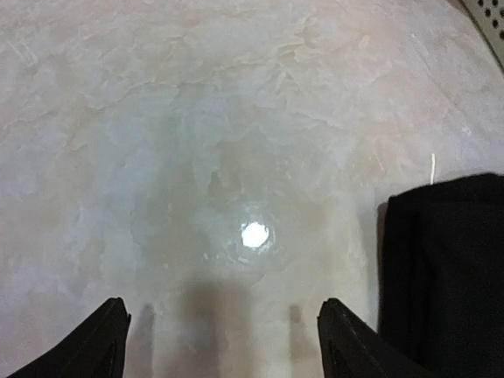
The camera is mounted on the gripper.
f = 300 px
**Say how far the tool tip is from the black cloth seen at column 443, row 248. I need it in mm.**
128 mm

